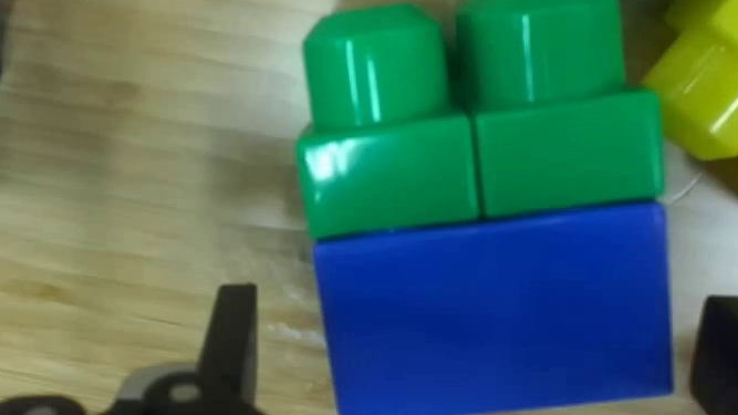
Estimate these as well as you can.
Tell me the width of the bright green block seen at x=570, y=154 in the real world.
Answer: About 1.9 cm
how long is the thing, the blue block seen at x=491, y=318
Answer: About 6.5 cm
Let me know the length of the bright green block seen at x=570, y=154.
Answer: About 3.3 cm
Need depth of the blue block seen at x=491, y=318 from the camera.
Answer: About 15.6 cm
